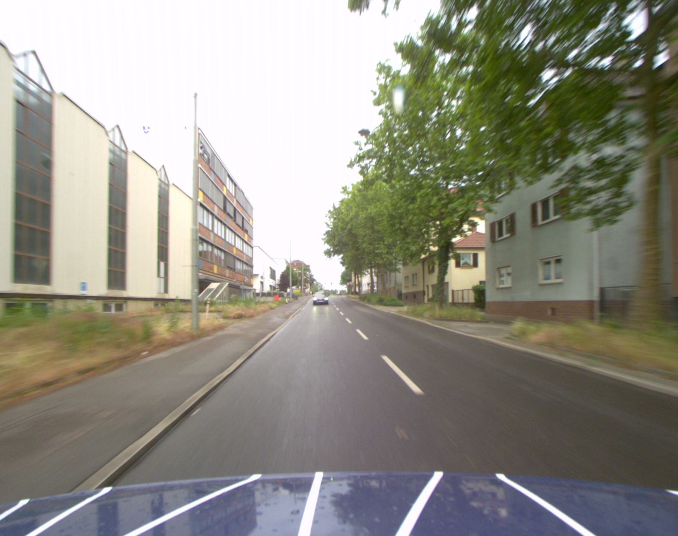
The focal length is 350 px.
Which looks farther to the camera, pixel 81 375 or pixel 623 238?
pixel 623 238

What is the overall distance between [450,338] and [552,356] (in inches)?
155

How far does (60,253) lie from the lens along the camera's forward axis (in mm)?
14967

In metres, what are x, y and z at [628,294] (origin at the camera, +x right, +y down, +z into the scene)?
(11.29, 1.08, 14.54)

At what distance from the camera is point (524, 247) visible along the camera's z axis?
831 inches

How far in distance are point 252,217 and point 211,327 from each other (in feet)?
156

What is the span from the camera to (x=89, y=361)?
667cm

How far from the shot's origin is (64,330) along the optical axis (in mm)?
6897

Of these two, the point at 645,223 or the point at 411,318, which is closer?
the point at 645,223

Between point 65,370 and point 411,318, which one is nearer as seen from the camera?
point 65,370

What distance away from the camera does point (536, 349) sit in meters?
8.75

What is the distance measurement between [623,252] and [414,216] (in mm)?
9589

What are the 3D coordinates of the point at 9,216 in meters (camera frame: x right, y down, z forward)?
(-12.18, -1.86, 12.50)

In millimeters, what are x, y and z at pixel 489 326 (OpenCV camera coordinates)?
(6674, 2659, 16113)

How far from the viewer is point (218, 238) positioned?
3880 cm

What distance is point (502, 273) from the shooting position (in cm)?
2408

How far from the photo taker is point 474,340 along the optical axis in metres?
11.0

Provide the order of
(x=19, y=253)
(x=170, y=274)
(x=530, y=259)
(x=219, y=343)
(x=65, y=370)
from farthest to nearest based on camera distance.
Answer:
(x=170, y=274) > (x=530, y=259) > (x=19, y=253) > (x=219, y=343) > (x=65, y=370)

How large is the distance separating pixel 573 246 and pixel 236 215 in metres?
39.1

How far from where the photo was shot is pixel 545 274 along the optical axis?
19.3 m

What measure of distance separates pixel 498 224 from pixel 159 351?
22276 millimetres

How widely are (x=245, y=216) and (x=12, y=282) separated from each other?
41118 millimetres

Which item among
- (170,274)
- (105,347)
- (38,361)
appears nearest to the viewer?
(38,361)
